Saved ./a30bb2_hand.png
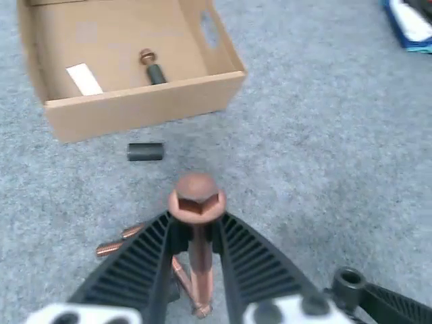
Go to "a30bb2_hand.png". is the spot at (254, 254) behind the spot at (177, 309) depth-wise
no
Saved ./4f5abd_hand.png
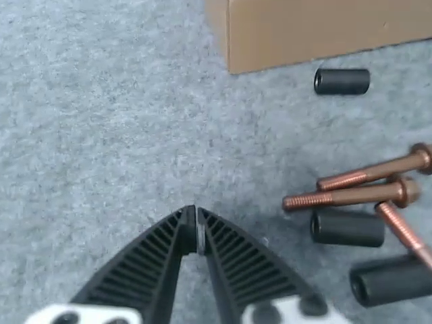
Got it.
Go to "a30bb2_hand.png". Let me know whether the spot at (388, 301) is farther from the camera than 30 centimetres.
no
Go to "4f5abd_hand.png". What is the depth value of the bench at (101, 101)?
15.9 centimetres
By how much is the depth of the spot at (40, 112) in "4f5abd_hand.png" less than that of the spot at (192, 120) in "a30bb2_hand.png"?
13.9 centimetres
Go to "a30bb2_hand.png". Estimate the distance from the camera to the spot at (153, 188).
27.0 centimetres
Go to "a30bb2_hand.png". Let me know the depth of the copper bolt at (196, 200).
11.1 centimetres
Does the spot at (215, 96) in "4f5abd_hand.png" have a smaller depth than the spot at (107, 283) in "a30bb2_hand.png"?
no
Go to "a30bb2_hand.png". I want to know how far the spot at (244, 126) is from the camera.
31.5 centimetres
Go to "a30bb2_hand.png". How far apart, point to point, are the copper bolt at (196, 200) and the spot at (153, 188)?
16.5 centimetres
